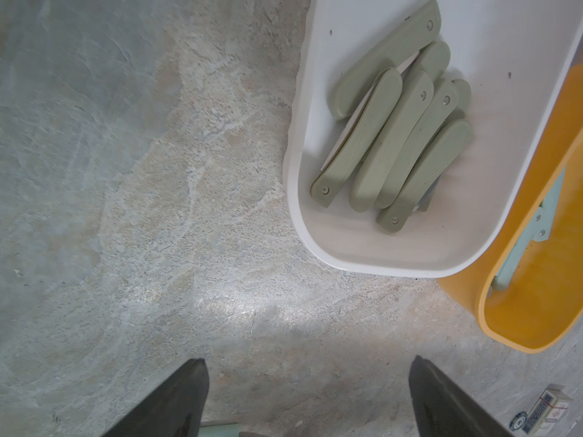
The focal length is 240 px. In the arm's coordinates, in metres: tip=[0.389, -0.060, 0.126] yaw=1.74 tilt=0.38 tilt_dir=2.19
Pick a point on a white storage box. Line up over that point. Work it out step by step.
White storage box: pixel (512, 41)
Where the gripper would land: (263, 253)
Offset right in the image ≈ 0.181 m
Offset up in the image ≈ 0.145 m
Image right, in the arm's axes = (cos(yaw), sin(yaw)) = (cos(1.74), sin(1.74)) = (-0.168, 0.986)
Image up, in the arm's axes = (-sin(yaw), cos(yaw)) = (-0.986, -0.168)
Move = offset right × image right + offset up × image up = 0.181 × (-0.168, 0.986) + 0.145 × (-0.986, -0.168) = (-0.173, 0.154) m
Goal = tip + move = (0.389, -0.060) + (-0.173, 0.154) = (0.216, 0.094) m
Length of the move = √((-0.173)² + 0.154²) = 0.232 m
Lined up to begin with (within 0.02 m)? 0.232 ≥ 0.02, so no
